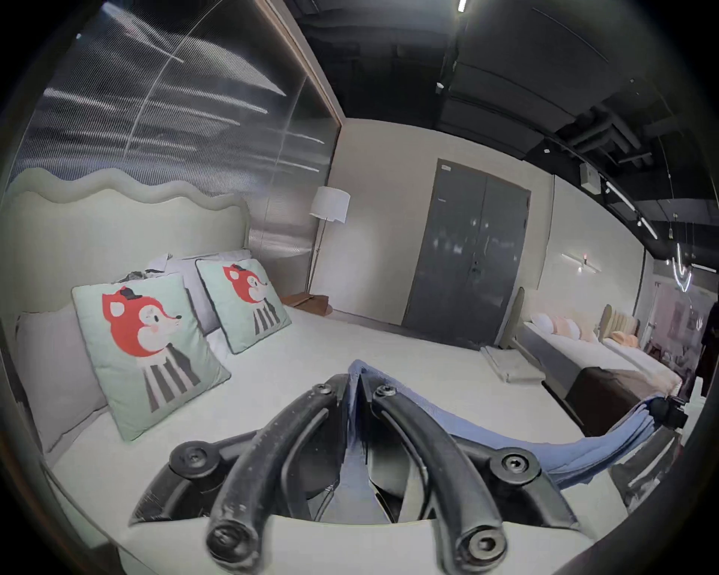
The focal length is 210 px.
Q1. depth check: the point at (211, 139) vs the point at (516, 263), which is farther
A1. The point at (516, 263).

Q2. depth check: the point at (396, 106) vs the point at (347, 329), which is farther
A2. The point at (396, 106).

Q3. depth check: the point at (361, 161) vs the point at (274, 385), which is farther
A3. The point at (361, 161).

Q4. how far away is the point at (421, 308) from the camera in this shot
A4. ~2.74 metres.

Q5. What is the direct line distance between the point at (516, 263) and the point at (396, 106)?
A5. ~2.78 metres.

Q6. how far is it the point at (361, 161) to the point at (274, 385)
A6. ~2.78 metres.

